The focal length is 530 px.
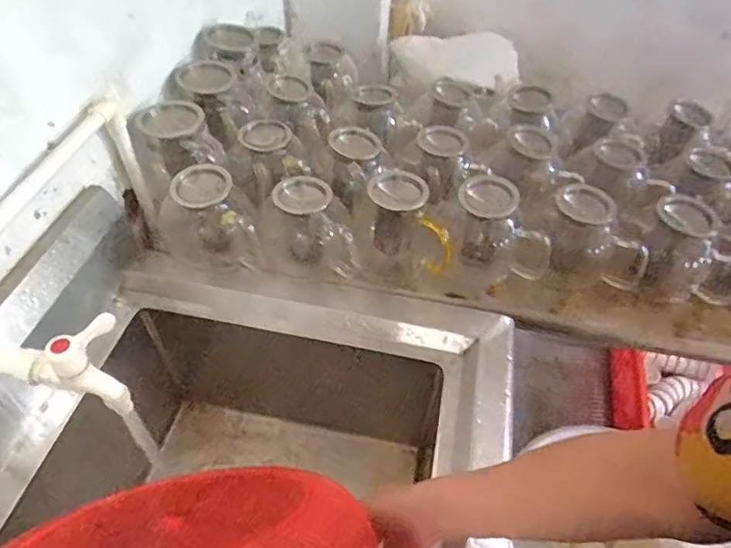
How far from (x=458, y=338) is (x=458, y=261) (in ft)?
0.42

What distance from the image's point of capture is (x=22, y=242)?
634mm

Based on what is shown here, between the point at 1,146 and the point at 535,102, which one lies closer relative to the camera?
the point at 1,146

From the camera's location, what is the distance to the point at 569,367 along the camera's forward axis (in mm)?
1246

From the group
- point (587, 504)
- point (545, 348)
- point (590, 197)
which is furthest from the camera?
point (545, 348)

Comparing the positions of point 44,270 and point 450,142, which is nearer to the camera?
point 44,270

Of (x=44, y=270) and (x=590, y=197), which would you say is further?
(x=590, y=197)

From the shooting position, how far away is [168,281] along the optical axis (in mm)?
774

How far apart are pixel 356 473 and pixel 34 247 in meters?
0.61

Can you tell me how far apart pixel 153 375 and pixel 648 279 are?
804 millimetres

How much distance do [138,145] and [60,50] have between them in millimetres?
154

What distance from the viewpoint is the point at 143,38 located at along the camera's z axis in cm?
80.1

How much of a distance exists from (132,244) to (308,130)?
348 millimetres

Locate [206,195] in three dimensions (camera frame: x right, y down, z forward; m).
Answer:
(-0.229, -0.112, 0.758)

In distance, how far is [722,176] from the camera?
85.5 cm

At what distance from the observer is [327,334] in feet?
2.43

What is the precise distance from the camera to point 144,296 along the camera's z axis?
0.77 meters

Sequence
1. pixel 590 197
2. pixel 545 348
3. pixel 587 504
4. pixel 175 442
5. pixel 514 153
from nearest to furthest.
pixel 587 504 → pixel 590 197 → pixel 514 153 → pixel 175 442 → pixel 545 348

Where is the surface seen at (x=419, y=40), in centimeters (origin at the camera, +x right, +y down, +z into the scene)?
(14.0, -61.1, 137.7)

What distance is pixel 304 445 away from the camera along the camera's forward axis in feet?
3.06

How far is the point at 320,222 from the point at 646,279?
0.48 m

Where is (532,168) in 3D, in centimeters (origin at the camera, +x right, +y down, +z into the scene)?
(27.0, -17.0, 85.2)

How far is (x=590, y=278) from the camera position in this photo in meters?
0.78
